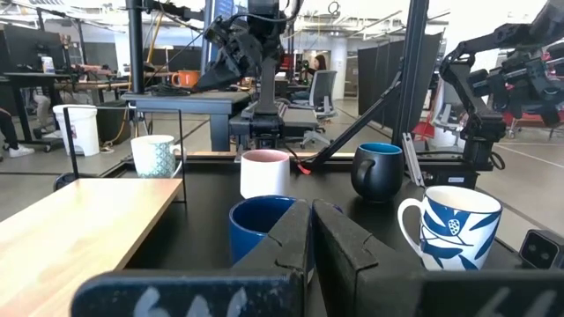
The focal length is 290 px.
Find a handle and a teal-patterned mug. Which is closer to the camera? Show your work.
Handle: pixel (410, 202), depth ≈ 37.8 cm
Teal-patterned mug: pixel (153, 148), depth ≈ 57.0 cm
Compare the depths: 37.8 < 57.0
Answer: handle
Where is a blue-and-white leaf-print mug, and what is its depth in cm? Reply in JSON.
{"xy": [461, 211], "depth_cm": 31.3}
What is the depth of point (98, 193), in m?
0.477
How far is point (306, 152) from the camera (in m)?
0.849
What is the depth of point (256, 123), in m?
0.708
